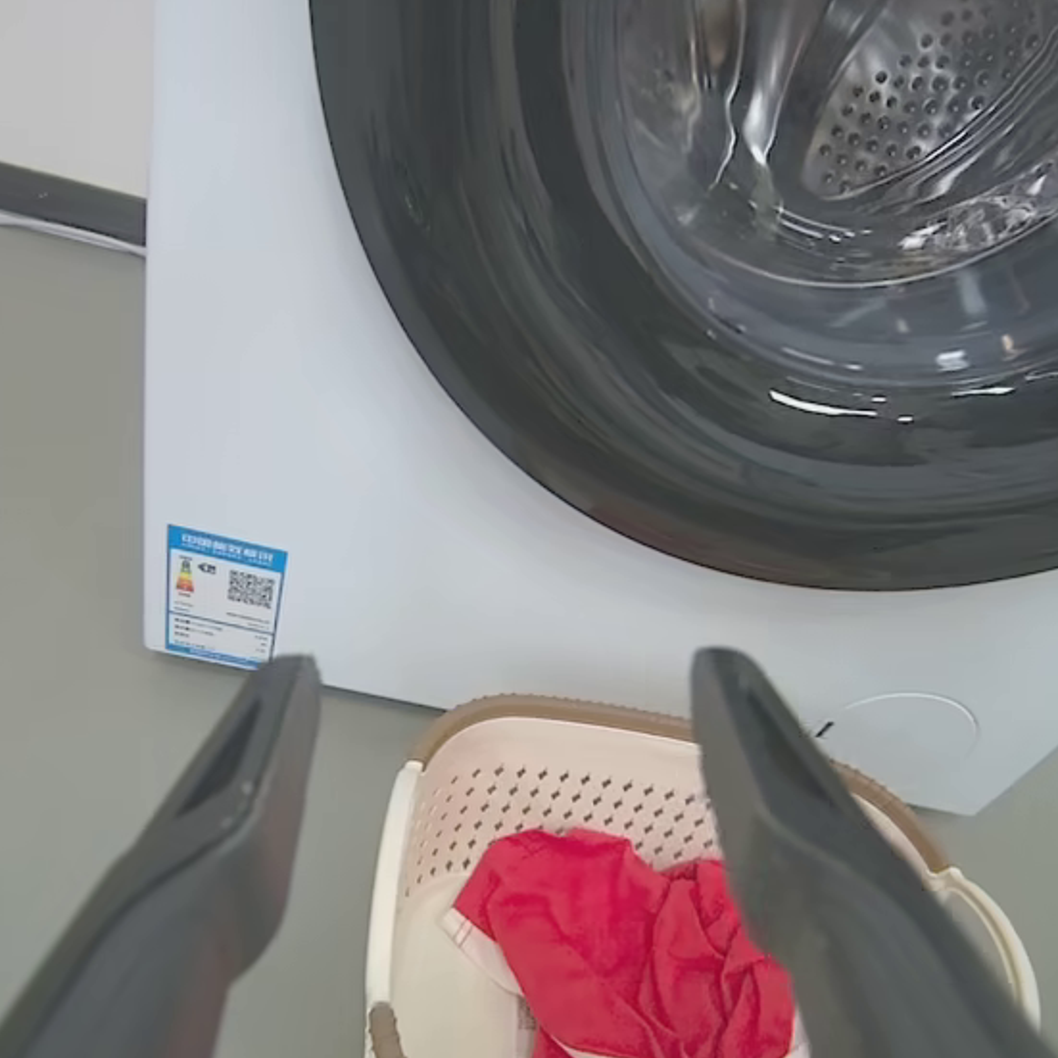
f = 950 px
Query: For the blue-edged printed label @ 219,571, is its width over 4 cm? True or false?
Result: True.
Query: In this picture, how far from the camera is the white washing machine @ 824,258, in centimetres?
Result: 45.9 cm.
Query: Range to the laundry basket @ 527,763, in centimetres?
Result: 54.8 cm.
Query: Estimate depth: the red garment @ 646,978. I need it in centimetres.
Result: 53.5 cm.
